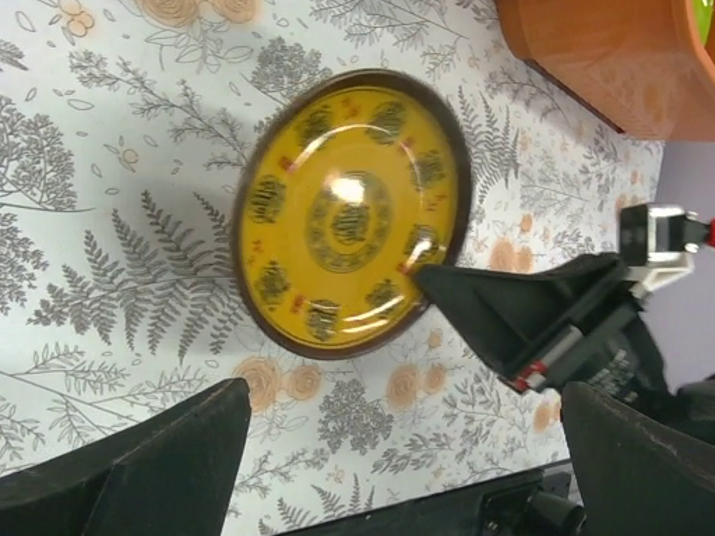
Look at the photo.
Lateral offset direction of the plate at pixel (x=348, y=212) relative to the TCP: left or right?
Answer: left
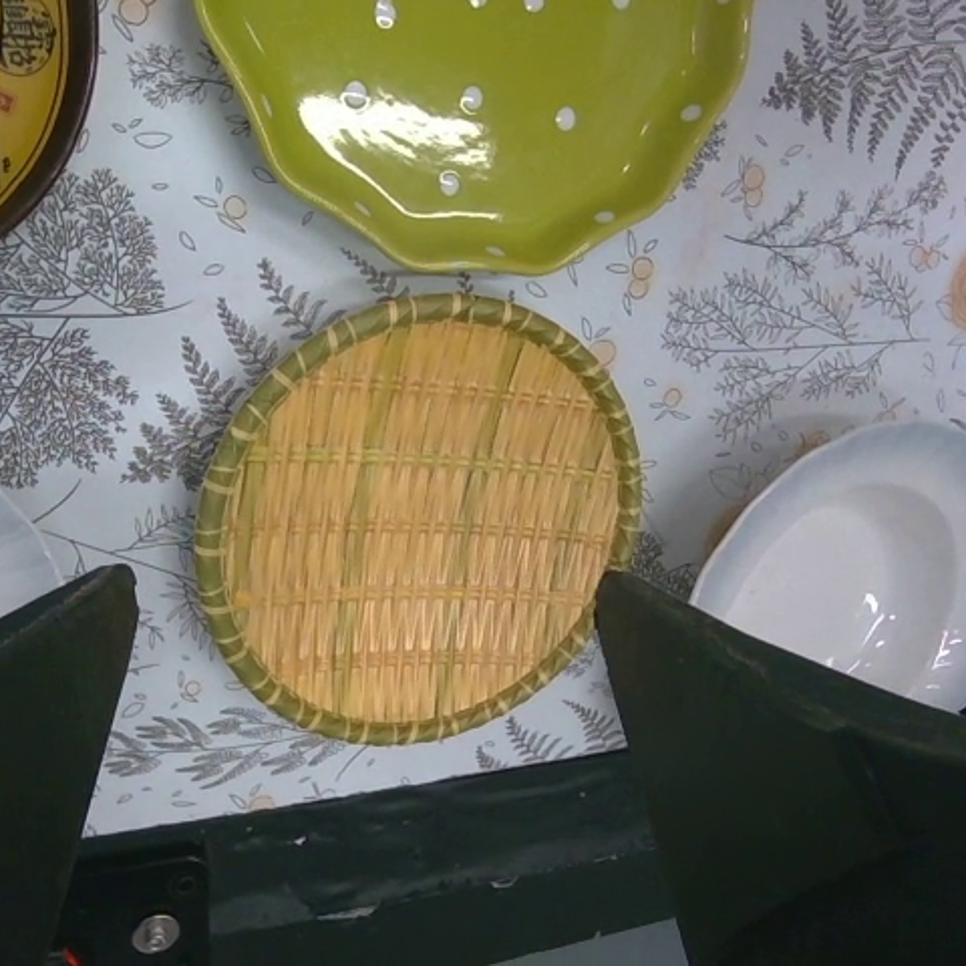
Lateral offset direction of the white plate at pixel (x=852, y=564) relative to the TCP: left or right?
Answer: right
